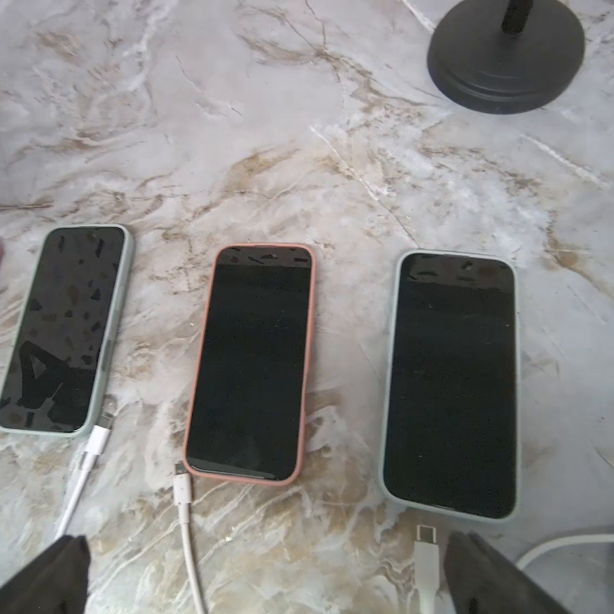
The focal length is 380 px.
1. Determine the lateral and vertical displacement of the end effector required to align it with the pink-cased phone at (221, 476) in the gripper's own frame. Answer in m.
0.032 metres to the left, then 0.083 metres down.
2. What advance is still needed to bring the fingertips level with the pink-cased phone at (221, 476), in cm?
~10.6 centimetres.
